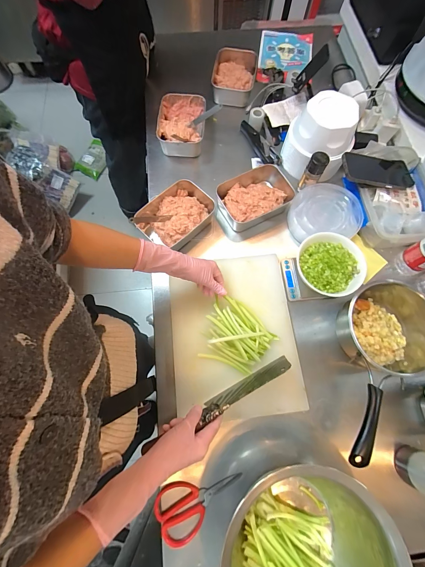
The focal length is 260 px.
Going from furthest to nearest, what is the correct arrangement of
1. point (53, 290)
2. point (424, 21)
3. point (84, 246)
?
point (424, 21), point (84, 246), point (53, 290)

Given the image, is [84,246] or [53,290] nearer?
[53,290]

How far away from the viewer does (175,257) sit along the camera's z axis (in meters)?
0.487

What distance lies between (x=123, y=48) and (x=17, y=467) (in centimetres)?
100.0

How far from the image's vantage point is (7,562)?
22.7 centimetres

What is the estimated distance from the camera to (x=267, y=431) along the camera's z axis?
650 millimetres

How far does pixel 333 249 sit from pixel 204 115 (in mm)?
528

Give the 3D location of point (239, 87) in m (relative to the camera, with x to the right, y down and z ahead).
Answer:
(0.086, -0.624, 0.804)

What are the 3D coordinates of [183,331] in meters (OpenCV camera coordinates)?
(-0.062, 0.103, 0.573)

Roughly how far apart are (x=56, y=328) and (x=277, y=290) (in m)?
0.481

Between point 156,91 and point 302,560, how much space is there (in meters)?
1.229

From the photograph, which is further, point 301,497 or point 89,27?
point 89,27

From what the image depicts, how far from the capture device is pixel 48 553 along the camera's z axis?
300 mm

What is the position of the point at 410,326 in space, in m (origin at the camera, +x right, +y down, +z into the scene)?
(0.479, 0.103, 0.637)

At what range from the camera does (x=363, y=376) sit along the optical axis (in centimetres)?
60.1

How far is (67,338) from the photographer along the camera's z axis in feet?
0.850

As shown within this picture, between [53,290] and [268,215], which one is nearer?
[53,290]

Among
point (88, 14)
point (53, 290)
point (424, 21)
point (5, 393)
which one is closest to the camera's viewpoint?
point (5, 393)

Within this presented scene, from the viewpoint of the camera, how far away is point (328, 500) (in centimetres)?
50.4

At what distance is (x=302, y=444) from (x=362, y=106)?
920 millimetres

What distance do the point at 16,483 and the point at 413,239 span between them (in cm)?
78.8

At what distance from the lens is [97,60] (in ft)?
2.381

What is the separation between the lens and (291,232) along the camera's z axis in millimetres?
691
